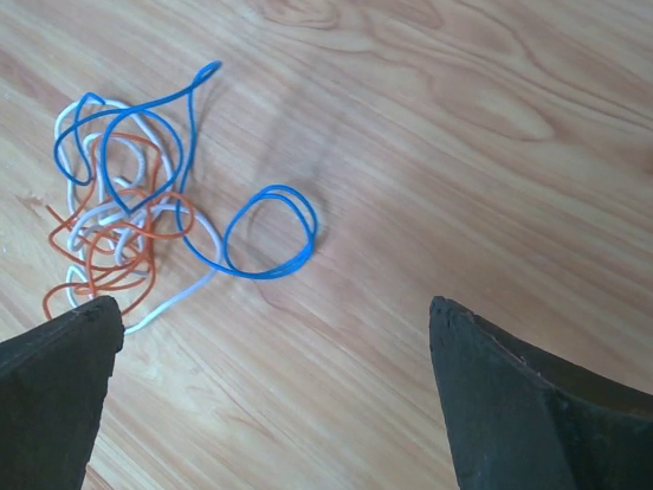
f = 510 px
In the real scene, the surface at (466,60) and the surface at (639,225) are separated by 75 millimetres, point to point.
The surface at (639,225) has a depth from the camera of 163 millimetres.
The distance between the lens and the surface at (348,378) is 217 millimetres.
Of the surface at (23,84) and the surface at (466,60), the more distant from the viewpoint is the surface at (23,84).
